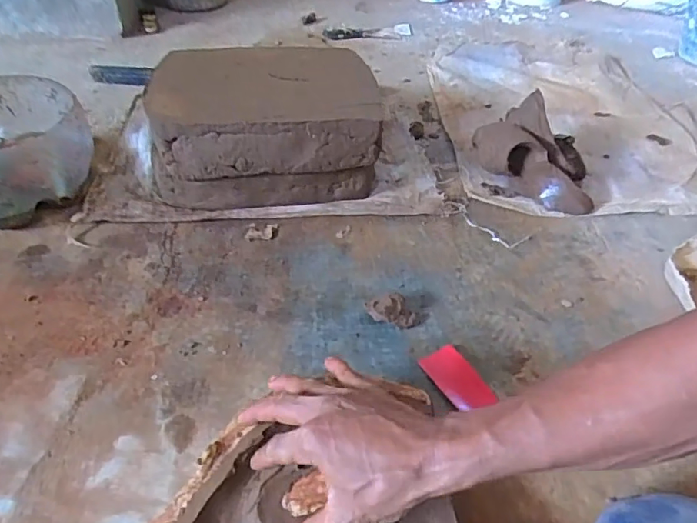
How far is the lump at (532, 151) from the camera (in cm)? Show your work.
Opposite edges: (512, 107), (583, 214)
True span ≈ 20.0 cm
Span in pixels = √((583 - 512)² + (214 - 107)²) = 128 px
Focal length ≈ 530 px
Distance from the camera = focal length × true span / span in pixels = 530 × 20.0 / 128 = 82.8 cm
